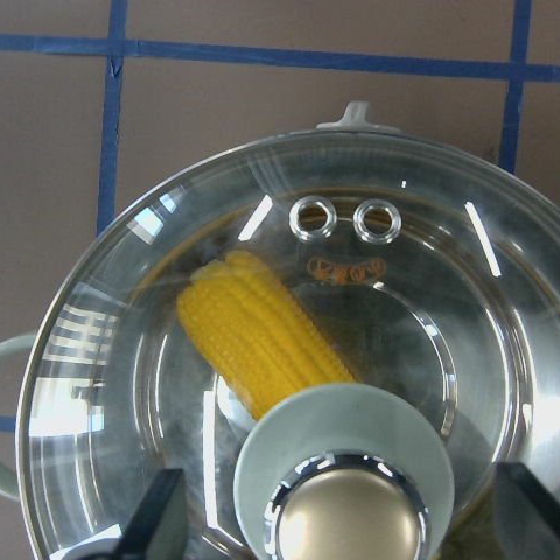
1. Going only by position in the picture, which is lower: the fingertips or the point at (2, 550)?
the point at (2, 550)
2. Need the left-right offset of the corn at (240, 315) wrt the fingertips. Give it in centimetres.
left 3.7
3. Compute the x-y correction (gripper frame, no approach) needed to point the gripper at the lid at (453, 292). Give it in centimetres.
right 6.7, then up 4.2
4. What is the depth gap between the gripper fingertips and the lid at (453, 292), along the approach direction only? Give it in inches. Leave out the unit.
4.7
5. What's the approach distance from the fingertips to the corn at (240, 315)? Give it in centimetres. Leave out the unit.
8.6
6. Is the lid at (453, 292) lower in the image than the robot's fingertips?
no
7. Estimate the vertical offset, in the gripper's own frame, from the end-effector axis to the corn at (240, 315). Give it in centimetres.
up 3.5
